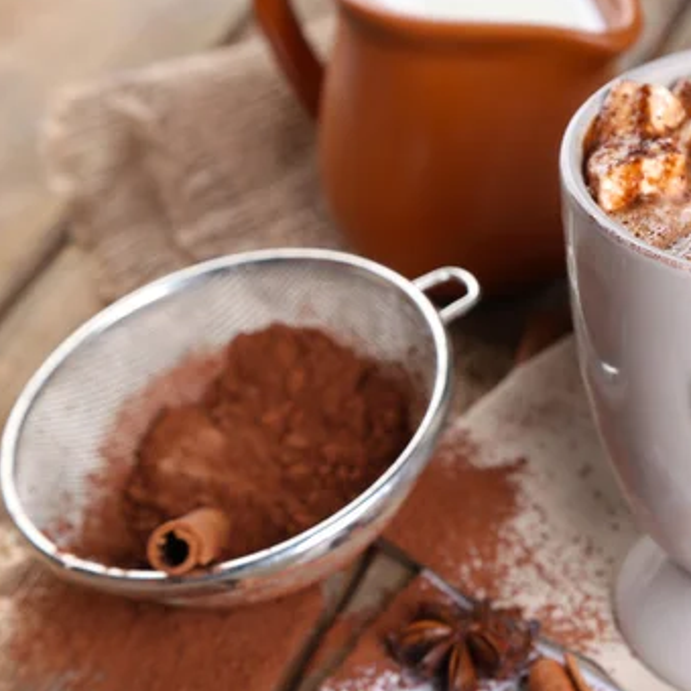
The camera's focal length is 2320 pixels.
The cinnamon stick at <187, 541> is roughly 0.4 inches across.
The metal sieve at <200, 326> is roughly 2.7 inches across.
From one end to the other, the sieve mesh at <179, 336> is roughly 3.4 inches.
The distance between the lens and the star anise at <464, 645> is 16.5 inches.
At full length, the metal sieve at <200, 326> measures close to 4.1 inches.
